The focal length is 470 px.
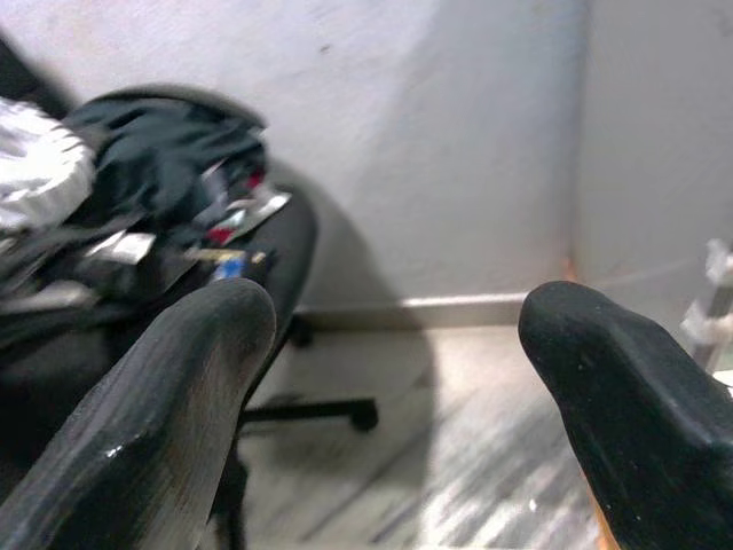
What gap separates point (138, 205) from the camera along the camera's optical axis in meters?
0.602

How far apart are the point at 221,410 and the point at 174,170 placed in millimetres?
630

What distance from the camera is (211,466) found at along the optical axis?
7.5cm

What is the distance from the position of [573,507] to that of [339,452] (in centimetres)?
42.8

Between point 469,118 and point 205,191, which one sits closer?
point 205,191

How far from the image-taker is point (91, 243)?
51.1cm

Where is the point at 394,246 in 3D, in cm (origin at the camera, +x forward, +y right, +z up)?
(99.5, 5.4, 5.8)

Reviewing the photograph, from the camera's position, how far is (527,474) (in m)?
0.835

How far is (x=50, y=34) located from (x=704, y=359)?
1081 mm

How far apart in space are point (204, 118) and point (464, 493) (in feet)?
2.548

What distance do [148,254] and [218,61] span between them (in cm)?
45.2

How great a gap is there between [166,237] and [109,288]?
0.129 m

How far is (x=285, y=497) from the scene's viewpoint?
882 millimetres

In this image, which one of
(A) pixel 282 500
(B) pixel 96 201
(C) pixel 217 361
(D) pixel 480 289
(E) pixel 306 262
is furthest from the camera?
(D) pixel 480 289

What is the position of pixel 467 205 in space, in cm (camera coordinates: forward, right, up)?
(91.6, 19.3, 13.4)

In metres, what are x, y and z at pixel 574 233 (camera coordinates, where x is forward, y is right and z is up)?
(0.851, 0.374, 0.075)

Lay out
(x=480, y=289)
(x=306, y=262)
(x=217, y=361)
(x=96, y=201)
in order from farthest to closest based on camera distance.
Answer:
1. (x=480, y=289)
2. (x=306, y=262)
3. (x=96, y=201)
4. (x=217, y=361)

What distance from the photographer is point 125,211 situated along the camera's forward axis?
587 mm

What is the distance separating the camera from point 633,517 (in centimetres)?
6.7

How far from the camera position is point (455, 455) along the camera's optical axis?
88.6 centimetres

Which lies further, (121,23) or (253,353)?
(121,23)

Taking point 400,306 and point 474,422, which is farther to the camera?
point 400,306

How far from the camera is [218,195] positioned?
27.14 inches
